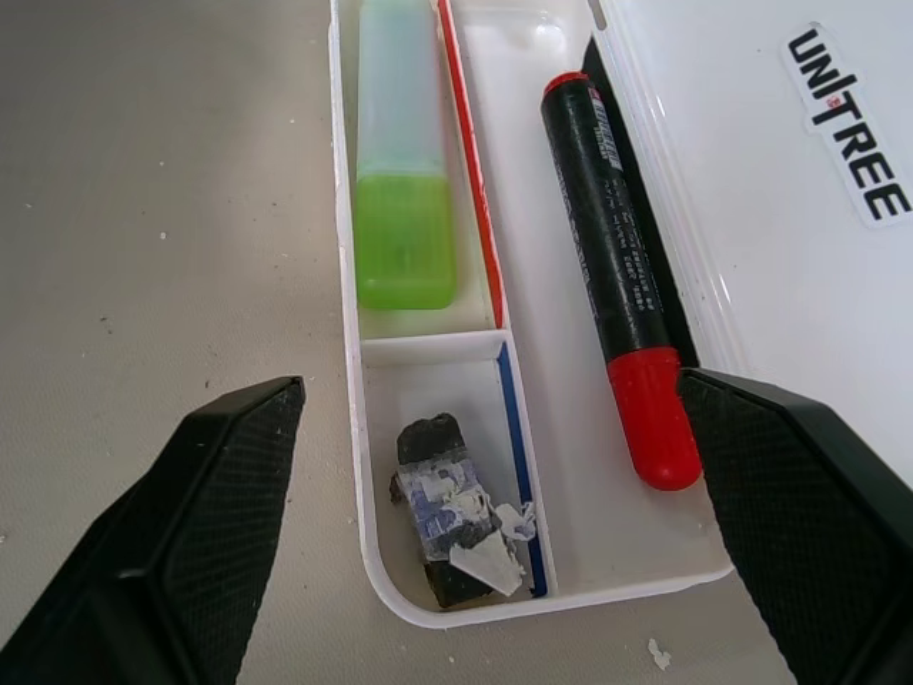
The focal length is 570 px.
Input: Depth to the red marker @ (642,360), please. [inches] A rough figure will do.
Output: 5
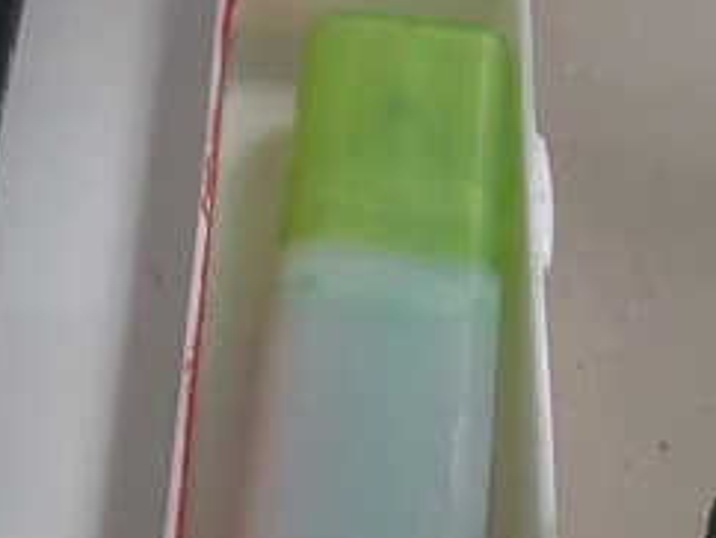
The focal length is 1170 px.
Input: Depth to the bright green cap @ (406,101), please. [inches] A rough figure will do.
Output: 5
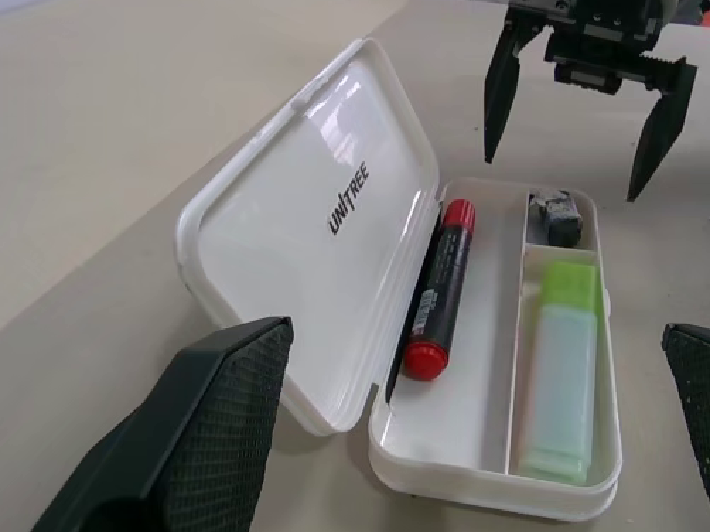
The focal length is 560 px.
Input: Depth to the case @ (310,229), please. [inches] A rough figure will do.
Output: 8
